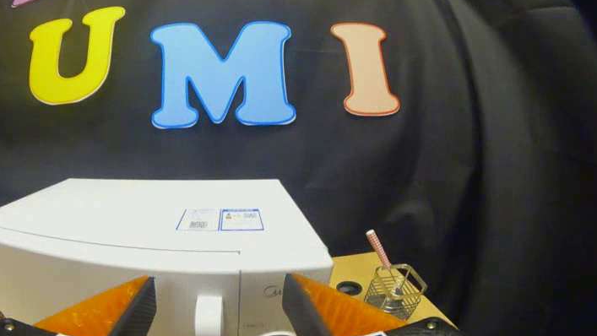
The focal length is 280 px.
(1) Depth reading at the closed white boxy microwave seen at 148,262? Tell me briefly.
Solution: 0.16 m or so.
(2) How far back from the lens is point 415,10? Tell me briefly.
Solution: 0.65 m, roughly.
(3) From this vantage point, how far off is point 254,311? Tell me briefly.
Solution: 0.18 m, roughly.
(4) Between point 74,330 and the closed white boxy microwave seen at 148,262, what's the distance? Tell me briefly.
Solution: Just about 0.10 m.
